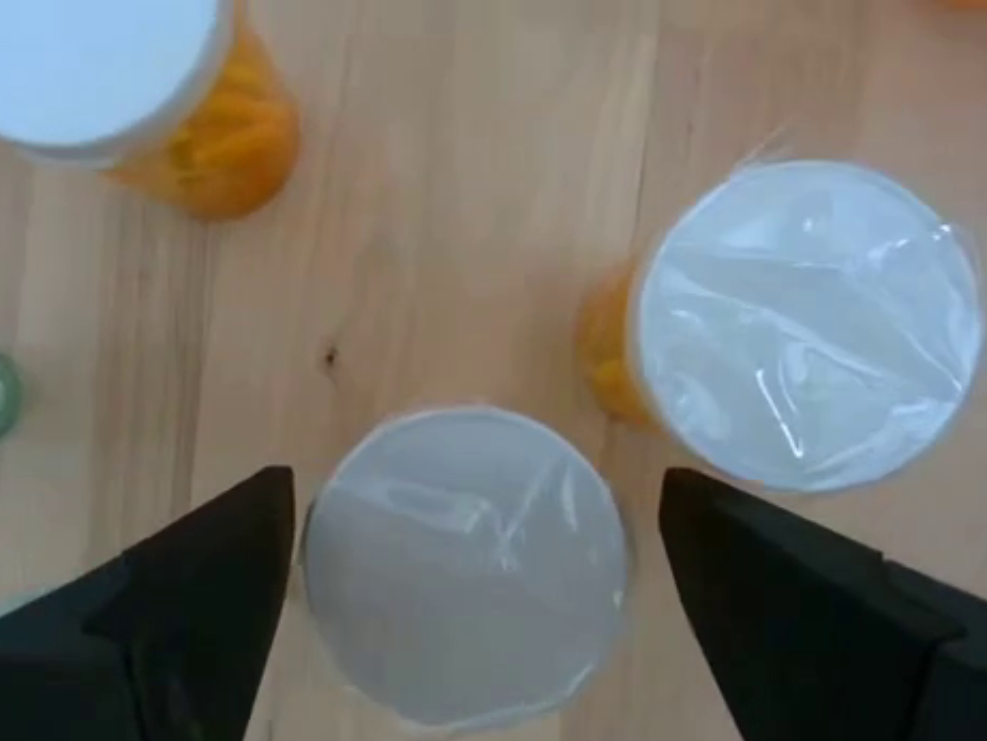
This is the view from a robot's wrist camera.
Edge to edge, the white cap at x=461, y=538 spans 4 cm.
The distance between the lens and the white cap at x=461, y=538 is 9 cm.
